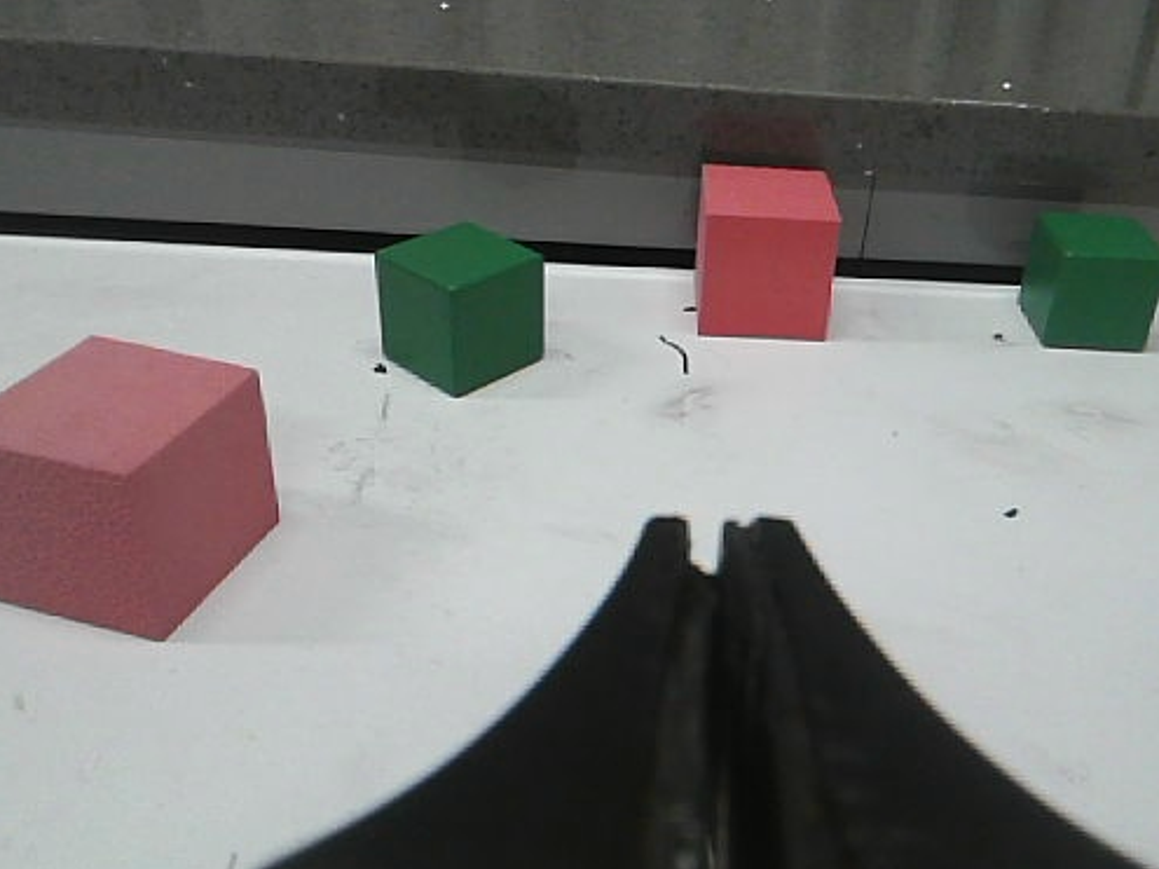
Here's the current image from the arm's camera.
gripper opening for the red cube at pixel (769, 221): 0.060 m
